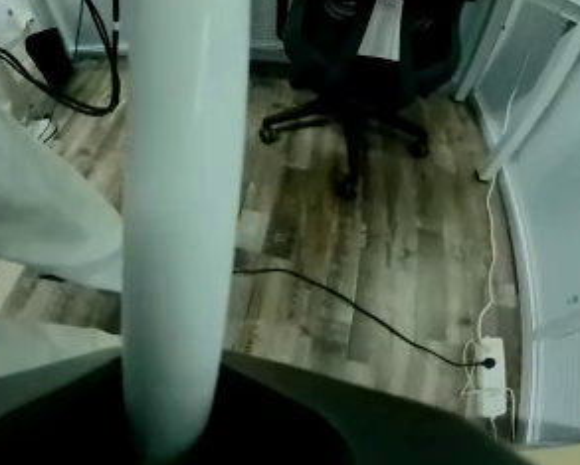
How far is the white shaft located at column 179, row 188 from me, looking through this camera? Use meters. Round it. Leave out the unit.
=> 0.06
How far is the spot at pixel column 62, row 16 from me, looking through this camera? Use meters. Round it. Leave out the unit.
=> 1.15
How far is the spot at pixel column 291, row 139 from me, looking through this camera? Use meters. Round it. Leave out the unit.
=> 1.23
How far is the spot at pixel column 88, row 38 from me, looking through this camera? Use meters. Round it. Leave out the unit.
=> 1.33
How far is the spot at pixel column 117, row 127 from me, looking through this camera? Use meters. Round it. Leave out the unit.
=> 1.16
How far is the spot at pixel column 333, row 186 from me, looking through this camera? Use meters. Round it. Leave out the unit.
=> 1.15
